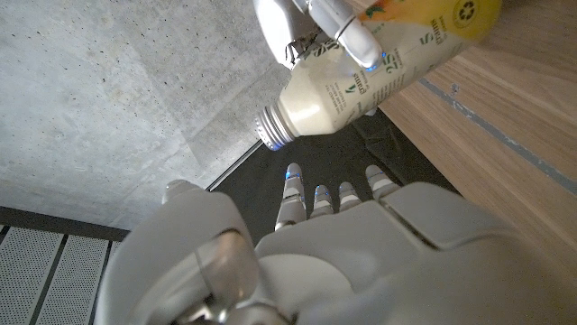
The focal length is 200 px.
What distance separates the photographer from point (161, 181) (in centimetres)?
109.7

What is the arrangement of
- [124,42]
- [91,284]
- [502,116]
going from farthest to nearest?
[91,284], [124,42], [502,116]

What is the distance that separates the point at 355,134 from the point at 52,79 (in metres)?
1.022

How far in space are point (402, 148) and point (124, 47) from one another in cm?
92.4

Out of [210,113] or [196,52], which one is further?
[210,113]

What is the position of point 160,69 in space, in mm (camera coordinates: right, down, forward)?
(-447, -329, 727)

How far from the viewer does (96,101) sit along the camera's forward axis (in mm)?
737

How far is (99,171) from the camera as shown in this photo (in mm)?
943

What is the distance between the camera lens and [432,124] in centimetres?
40.3

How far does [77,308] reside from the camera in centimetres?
92.2

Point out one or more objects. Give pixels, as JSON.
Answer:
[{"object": "cap", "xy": [270, 128]}]

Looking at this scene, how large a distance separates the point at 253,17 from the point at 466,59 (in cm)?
67.3

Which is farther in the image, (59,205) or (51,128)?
(59,205)

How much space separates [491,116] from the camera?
257 mm

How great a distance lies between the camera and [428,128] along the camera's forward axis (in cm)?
43.1

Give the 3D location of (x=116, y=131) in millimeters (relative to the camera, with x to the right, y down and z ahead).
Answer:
(-697, -140, 835)

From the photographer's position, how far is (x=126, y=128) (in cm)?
83.9

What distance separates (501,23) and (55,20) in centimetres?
96.7
